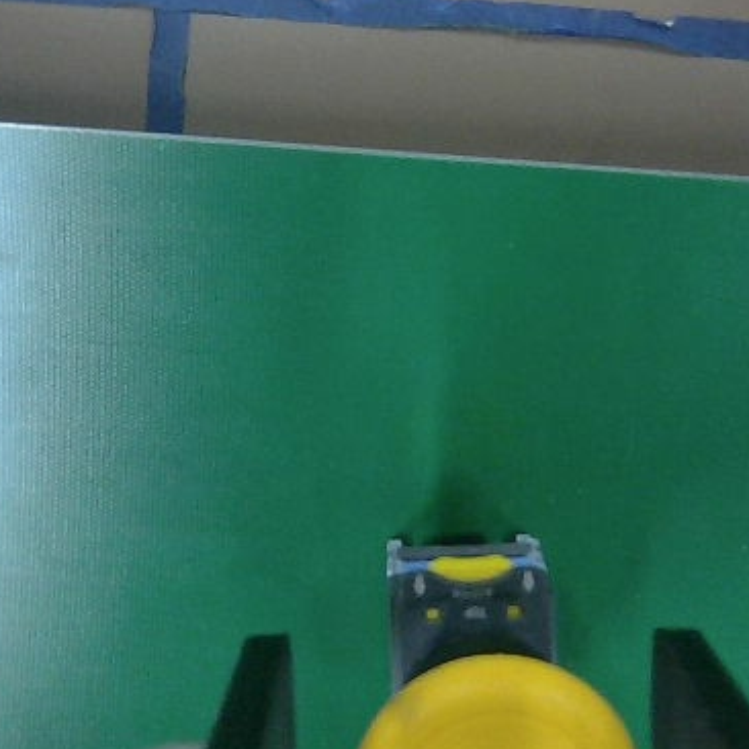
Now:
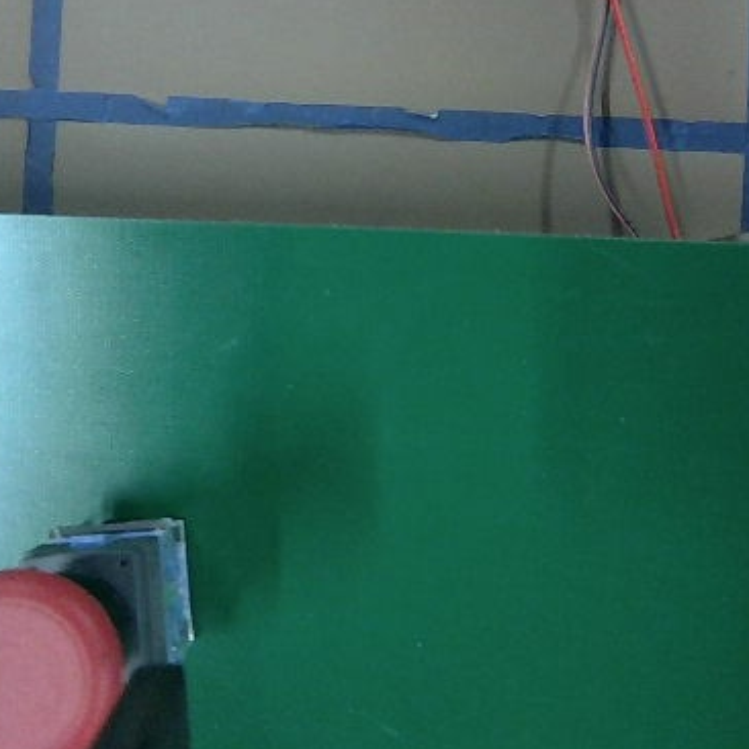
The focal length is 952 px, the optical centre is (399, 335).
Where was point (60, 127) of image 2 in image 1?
[195, 22]
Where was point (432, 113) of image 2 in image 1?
[667, 20]
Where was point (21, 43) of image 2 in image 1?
out of view
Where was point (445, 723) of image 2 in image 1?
out of view
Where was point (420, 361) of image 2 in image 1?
[719, 344]
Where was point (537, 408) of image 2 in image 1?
out of view
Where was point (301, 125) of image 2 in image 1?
[502, 31]
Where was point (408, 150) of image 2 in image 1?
[634, 67]
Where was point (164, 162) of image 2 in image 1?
[327, 72]
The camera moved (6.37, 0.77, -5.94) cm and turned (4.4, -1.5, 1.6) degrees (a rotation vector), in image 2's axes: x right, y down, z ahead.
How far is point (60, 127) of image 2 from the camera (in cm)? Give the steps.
Same point in image 1: (195, 22)
Lens distortion: small
With the camera's turn undone = (195, 22) rotated by (-4.4, 1.5, -1.6) degrees = (218, 108)
Disparity in x = 218 - 60 = 158 px
Pixels from centre = 218 - 399 = -181 px
Depth = (focal length * move right - pixels from centre * move ahead) / disparity = (952 * 6.37 - (-181) * (-5.94)) / 158 = (6064.24 - 1075.14) / 158 = 4989.1 / 158 = 31.6 cm
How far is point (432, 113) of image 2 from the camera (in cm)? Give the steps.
Same point in image 1: (667, 20)
Lens distortion: small
With the camera's turn undone = (667, 20) rotated by (-4.4, 1.5, -1.6) degrees = (680, 90)
Disparity in x = 680 - 432 = 248 px
Pixels from centre = 680 - 399 = 281 px
Depth = (focal length * move right - pixels from centre * move ahead) / disparity = (952 * 6.37 - 281 * (-5.94)) / 248 = (6064.24 - (-1669.14)) / 248 = 7733.38 / 248 = 31.2 cm
